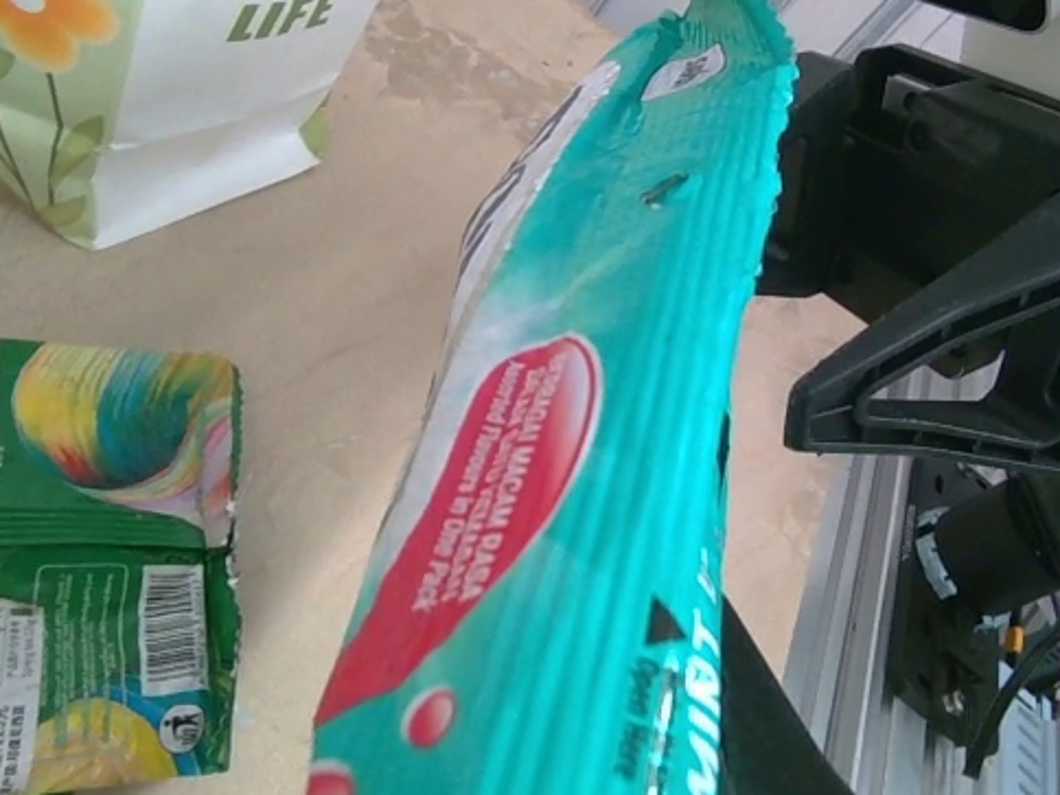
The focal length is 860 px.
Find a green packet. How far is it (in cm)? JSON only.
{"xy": [88, 458], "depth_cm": 23.5}
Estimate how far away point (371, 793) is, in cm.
6.1
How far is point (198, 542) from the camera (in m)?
0.25
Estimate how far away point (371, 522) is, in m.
0.31
